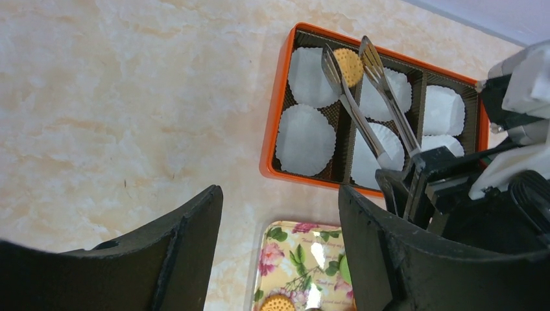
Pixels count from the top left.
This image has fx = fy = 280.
(1) which object is farther from the fingertips, the orange box at [434, 74] or the orange cookie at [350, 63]? just the name please.
Solution: orange box
(2) Up or down in the image: which way must the floral tray at [302, 246] move to reach the orange box at [434, 74]?
Solution: up
(3) in this photo, which way does the floral tray at [302, 246] have to slide to end up at the orange box at [434, 74]: right or left?
Solution: right
